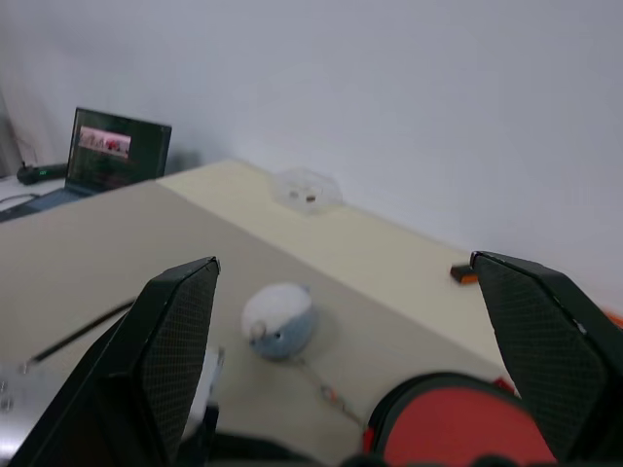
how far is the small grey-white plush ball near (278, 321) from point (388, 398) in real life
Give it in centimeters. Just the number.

12.3

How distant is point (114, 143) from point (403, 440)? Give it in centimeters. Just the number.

96.9

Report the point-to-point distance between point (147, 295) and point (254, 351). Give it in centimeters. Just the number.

34.3

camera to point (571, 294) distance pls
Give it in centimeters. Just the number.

7.3

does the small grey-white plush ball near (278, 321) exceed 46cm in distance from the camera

No.

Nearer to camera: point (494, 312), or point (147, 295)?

point (147, 295)

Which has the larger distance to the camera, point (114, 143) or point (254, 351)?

point (114, 143)

